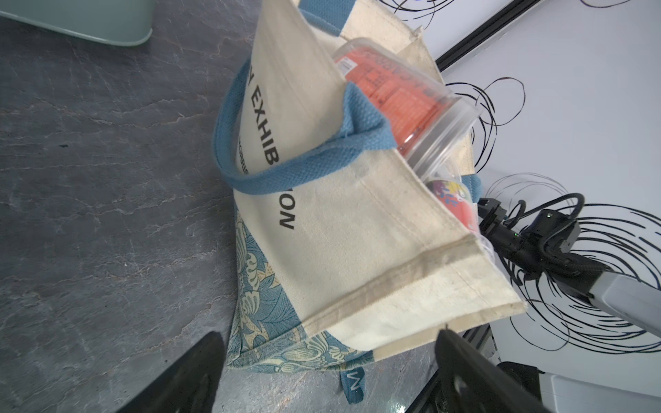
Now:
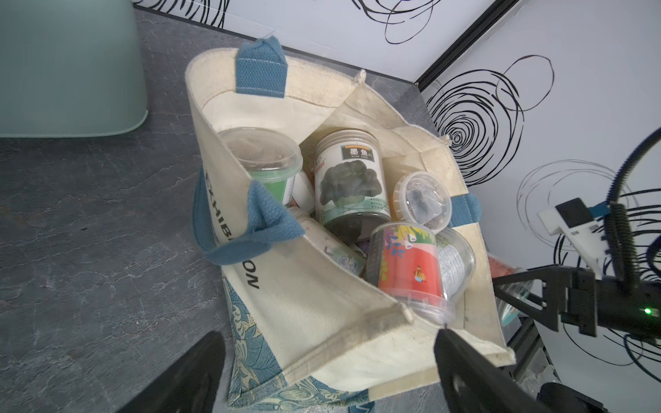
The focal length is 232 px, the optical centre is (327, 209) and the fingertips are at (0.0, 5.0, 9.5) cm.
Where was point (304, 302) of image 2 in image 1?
[351, 241]
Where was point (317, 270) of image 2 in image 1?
[389, 197]
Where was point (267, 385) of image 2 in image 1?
[279, 340]
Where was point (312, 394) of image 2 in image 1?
[319, 353]
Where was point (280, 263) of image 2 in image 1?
[337, 192]
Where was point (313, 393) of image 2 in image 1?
[321, 351]
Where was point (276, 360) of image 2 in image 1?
[295, 311]
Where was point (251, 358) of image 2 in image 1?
[264, 311]
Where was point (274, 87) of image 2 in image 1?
[334, 21]
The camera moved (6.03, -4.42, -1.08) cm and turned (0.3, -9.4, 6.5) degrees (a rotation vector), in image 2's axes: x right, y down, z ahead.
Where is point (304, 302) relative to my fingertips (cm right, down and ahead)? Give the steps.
In image 1: (351, 241)
Lens distortion: small
Without the rotation = (351, 241) rotated by (-0.3, 9.4, -6.5) degrees = (394, 238)
Disparity in x = 394 - 304 = 90 px
Pixels from centre = 394 - 327 = 67 px
Depth = (focal length * move right - pixels from centre * move ahead) / disparity = (232 * 6.03 - 67 * (-1.08)) / 90 = (1398.96 - (-72.36)) / 90 = 1471.32 / 90 = 16.3 cm
Right of the camera: about -1.6 cm
Down from the camera: about 6.1 cm
From the fingertips = (right, down, depth) - fingertips = (-1.6, 6.1, 16.3) - (0.0, 5.0, 9.5) = (-1.6, 1.1, 6.8) cm
Between the fingers? no
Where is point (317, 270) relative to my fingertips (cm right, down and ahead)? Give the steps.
In image 1: (389, 197)
Lens distortion: small
Without the rotation = (389, 197) rotated by (-0.3, 9.4, -6.5) degrees = (430, 188)
Disparity in x = 430 - 317 = 113 px
Pixels from centre = 430 - 327 = 103 px
Depth = (focal length * move right - pixels from centre * move ahead) / disparity = (232 * 6.03 - 103 * (-1.08)) / 113 = (1398.96 - (-111.24)) / 113 = 1510.2 / 113 = 13.4 cm
Right of the camera: about -0.6 cm
Down from the camera: about 3.3 cm
From the fingertips = (right, down, depth) - fingertips = (-0.6, 3.3, 13.4) - (0.0, 5.0, 9.5) = (-0.6, -1.7, 3.9) cm
Between the fingers? no
